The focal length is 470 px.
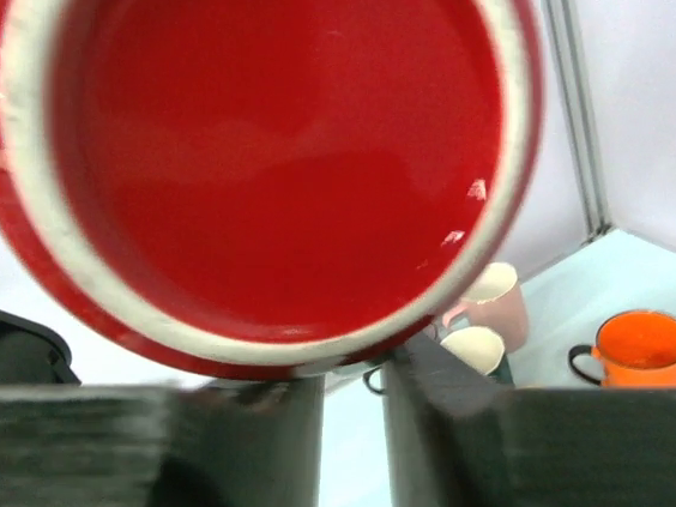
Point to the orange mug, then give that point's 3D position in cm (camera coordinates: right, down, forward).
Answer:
(643, 346), at (35.7, 11.0, 53.1)

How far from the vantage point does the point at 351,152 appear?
7.9 centimetres

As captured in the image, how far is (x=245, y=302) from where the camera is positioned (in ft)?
0.270

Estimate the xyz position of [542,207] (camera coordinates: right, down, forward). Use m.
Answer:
(0.354, -0.079, 0.796)

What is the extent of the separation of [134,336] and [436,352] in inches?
2.22

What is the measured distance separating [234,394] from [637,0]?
0.688 metres

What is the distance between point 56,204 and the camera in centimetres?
7.0

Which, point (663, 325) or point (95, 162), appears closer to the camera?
point (95, 162)

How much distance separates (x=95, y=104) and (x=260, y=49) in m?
0.027

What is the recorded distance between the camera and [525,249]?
0.821m

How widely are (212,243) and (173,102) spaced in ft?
0.077

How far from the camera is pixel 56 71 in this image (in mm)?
67

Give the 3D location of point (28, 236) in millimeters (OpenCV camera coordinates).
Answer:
(-46, -2, 71)

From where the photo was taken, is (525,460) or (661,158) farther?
(661,158)

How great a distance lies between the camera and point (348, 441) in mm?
652

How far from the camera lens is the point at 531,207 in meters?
0.791

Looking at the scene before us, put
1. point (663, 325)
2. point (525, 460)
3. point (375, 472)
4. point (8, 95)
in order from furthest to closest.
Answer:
point (375, 472)
point (663, 325)
point (8, 95)
point (525, 460)

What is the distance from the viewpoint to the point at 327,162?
7.9 cm
